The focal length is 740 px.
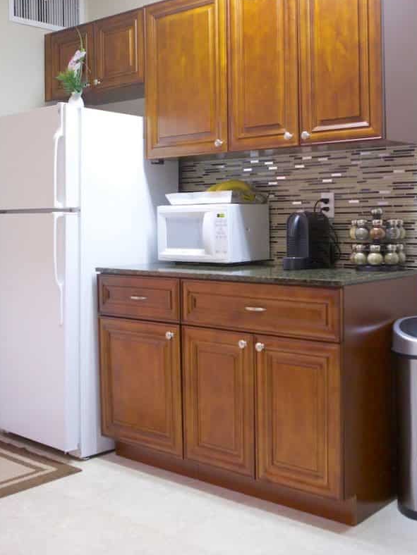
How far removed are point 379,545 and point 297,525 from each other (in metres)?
0.31

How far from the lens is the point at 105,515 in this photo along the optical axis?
277 cm

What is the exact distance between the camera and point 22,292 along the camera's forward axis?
356cm

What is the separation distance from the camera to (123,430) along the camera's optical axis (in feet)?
11.0

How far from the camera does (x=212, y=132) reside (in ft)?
10.8

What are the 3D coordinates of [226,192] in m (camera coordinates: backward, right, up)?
(-3.26, 0.08, 0.38)

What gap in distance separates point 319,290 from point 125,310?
1.07 metres

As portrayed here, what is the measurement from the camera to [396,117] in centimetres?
281

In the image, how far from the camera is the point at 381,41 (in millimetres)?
2726

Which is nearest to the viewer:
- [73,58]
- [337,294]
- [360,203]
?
[337,294]

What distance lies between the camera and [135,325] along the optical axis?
10.7ft

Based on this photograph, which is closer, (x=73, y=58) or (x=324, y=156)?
(x=324, y=156)

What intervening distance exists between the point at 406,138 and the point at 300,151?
1.82 ft

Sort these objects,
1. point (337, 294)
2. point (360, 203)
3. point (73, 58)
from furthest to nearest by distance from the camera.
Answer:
point (73, 58)
point (360, 203)
point (337, 294)

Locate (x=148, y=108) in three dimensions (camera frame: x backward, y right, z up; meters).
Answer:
(-3.56, -0.29, 0.82)

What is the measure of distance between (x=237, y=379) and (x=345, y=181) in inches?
39.9

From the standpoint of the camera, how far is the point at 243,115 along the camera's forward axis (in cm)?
316

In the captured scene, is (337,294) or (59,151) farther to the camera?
(59,151)

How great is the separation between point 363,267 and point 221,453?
0.94m

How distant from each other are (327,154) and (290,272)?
2.19ft

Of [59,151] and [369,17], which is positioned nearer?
[369,17]

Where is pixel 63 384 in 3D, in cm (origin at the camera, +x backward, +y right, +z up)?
(-335, -65, -49)

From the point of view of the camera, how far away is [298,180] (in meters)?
3.40
